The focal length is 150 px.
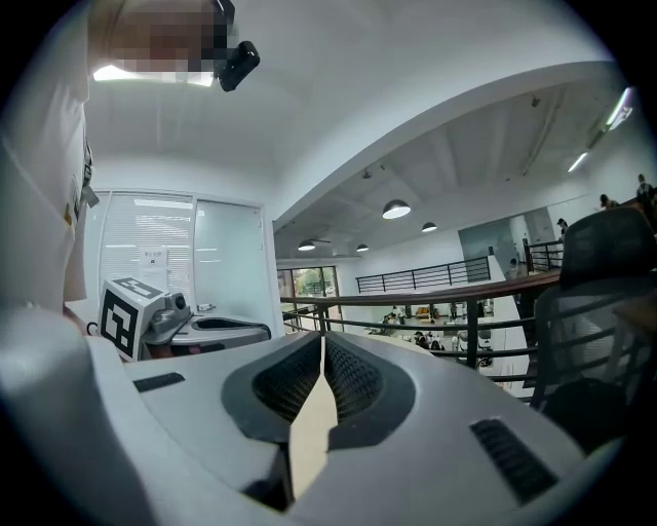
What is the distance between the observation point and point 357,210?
512.8cm

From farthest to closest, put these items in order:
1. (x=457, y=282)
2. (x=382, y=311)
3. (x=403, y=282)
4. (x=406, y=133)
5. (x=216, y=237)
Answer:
(x=382, y=311)
(x=403, y=282)
(x=457, y=282)
(x=216, y=237)
(x=406, y=133)

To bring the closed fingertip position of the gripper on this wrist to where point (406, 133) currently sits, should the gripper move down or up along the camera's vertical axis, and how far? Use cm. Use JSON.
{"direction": "up", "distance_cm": 102.2}

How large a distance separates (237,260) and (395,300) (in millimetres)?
1881

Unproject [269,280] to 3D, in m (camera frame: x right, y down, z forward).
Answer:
(-0.803, 0.307, 2.061)

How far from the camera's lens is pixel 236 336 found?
140mm

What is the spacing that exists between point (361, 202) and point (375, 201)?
1.589ft

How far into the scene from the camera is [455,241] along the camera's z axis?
16.855ft

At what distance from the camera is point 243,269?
1.900 metres

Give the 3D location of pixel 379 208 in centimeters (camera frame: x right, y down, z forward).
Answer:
(188.0, -184.5, 532.1)

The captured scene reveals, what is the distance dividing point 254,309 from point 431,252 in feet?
21.808

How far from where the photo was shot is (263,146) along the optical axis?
228.9cm

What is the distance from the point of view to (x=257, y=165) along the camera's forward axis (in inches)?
87.10

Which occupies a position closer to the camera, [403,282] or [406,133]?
[406,133]

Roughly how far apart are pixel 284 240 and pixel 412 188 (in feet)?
15.284

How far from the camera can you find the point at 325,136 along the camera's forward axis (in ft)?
4.863

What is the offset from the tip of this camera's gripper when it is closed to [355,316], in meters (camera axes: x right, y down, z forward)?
(1.368, 2.748, 7.038)

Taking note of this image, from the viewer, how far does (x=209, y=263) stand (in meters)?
1.621

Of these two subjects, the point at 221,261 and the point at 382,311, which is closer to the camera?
the point at 221,261

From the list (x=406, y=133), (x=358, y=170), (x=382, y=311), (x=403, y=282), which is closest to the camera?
(x=406, y=133)

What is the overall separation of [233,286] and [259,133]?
2401mm

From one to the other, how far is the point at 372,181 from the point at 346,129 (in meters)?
2.888

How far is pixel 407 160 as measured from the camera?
10.340ft

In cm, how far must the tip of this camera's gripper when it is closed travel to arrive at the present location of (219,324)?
15.7

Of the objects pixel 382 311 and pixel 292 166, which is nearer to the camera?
pixel 292 166

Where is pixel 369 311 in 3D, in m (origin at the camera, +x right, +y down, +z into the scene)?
(2.178, 2.775, 7.737)

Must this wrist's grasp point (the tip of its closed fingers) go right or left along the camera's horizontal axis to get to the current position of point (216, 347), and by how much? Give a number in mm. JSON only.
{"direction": "left", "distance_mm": 108}
